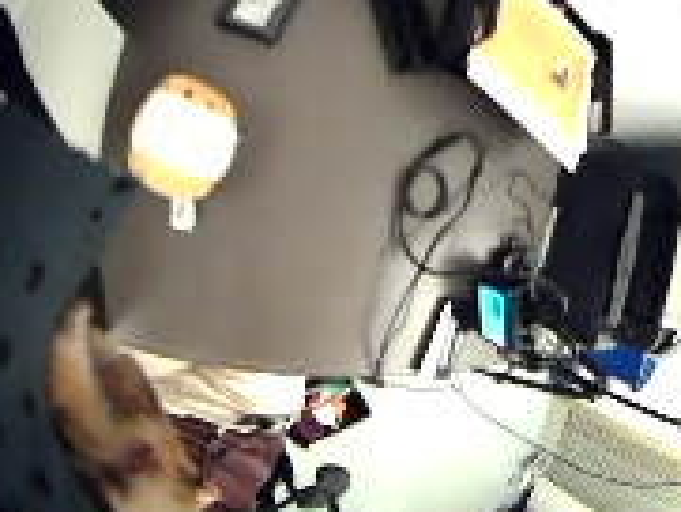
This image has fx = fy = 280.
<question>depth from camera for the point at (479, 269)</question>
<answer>Roughly 19 in.</answer>
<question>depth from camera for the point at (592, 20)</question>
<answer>Roughly 11 in.</answer>
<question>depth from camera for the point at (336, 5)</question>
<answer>Roughly 12 in.</answer>
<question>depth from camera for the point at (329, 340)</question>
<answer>Roughly 17 in.</answer>
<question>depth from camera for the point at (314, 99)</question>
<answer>Roughly 13 in.</answer>
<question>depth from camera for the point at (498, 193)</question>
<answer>Roughly 18 in.</answer>
